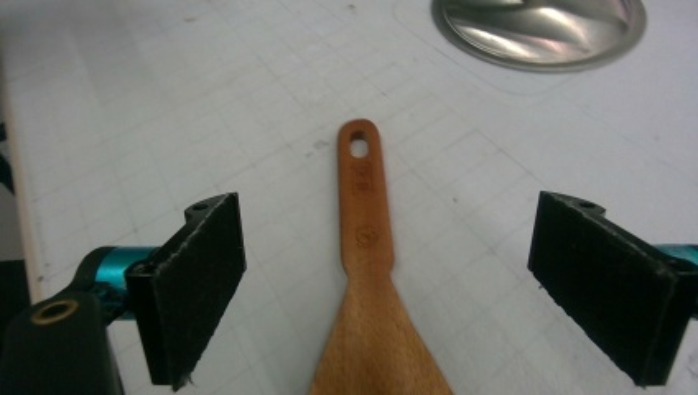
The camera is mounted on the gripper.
The spot at (649, 96) and the spot at (509, 171): distance?
A) 47.7 centimeters
B) 22.5 centimeters
C) 5.0 centimeters
D) 10.6 centimeters
D) 10.6 centimeters

Give me the range from the camera to the spot at (320, 173).
A) 13.0 centimeters
B) 20.1 centimeters
C) 8.4 centimeters
D) 31.1 centimeters
B) 20.1 centimeters

From where this photo was taken, how far away is the spot at (330, 190)?
A) 35.9 centimeters
B) 19.5 centimeters
C) 66.2 centimeters
D) 10.6 centimeters
B) 19.5 centimeters

Please tell me whether the spot at (649, 96) or the spot at (595, 362) is farther from the camera.
A) the spot at (649, 96)
B) the spot at (595, 362)
A) the spot at (649, 96)

is the camera less than 11 centimeters away from the spot at (445, 167)
A) No
B) Yes
A) No

Can you estimate how far the spot at (595, 362) is from the spot at (445, 167)?
A) 10.9 centimeters
B) 19.2 centimeters
A) 10.9 centimeters

what is distance of the spot at (46, 199) to the camera
A) 31.2 centimeters
B) 9.4 centimeters
C) 20.9 centimeters
D) 14.0 centimeters
C) 20.9 centimeters

